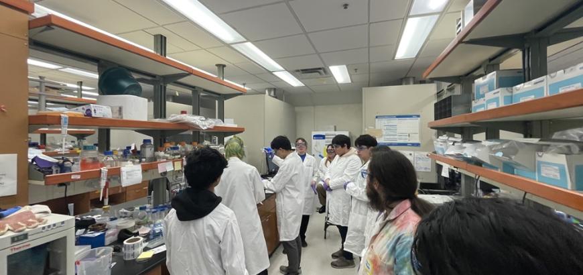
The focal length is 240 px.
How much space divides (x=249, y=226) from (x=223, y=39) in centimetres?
223

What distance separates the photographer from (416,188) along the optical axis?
116 centimetres

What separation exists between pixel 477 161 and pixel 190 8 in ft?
8.61

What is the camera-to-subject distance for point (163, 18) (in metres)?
2.43

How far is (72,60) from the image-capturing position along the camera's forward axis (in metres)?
1.60

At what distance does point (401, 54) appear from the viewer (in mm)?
3652

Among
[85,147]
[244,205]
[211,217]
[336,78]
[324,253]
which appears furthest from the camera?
[336,78]

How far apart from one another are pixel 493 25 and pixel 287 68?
3.21 metres

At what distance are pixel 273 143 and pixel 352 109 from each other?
4.12m

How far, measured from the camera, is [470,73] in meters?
2.20

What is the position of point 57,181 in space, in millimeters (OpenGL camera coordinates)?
(-1142, -215, -1188)

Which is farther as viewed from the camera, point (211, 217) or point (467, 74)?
point (467, 74)

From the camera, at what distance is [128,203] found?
2.42 meters

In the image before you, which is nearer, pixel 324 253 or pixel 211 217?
pixel 211 217

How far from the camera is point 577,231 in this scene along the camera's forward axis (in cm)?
33

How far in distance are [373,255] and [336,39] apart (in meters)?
2.62

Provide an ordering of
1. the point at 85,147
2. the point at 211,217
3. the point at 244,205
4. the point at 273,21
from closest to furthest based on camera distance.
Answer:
1. the point at 211,217
2. the point at 85,147
3. the point at 244,205
4. the point at 273,21

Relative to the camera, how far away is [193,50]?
3.37 meters

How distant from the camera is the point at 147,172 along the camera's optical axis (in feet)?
6.11

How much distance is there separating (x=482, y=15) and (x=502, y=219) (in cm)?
123

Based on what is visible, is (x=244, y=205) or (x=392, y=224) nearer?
(x=392, y=224)

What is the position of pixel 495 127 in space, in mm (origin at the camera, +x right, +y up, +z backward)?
(1339, 64, -1595)

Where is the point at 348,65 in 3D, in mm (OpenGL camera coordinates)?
(961, 1223, -4125)
